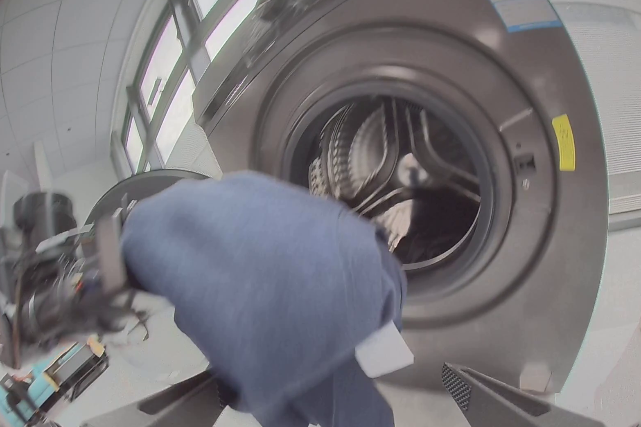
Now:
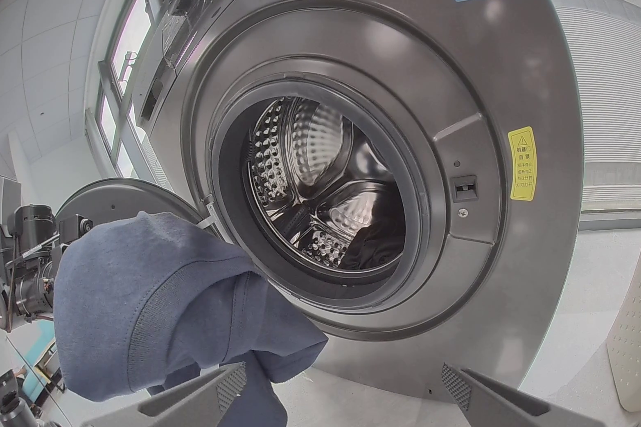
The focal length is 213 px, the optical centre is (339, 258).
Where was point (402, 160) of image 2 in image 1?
[477, 143]
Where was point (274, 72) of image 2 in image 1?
[363, 74]
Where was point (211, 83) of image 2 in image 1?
[293, 83]
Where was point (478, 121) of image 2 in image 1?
[530, 113]
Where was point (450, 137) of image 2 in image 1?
[511, 126]
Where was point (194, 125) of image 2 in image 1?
[266, 122]
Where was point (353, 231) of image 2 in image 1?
[395, 239]
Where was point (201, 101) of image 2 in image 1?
[278, 100]
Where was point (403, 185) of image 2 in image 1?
[479, 164]
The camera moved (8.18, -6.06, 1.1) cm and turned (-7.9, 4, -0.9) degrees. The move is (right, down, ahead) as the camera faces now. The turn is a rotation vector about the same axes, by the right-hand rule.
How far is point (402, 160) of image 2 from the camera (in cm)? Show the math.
Match in image 1: (477, 143)
Lens distortion: too large to triangulate
Depth: about 16.4 cm
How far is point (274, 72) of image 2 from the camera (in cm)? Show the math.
Match in image 1: (363, 74)
Lens distortion: too large to triangulate
Depth: about 16.0 cm
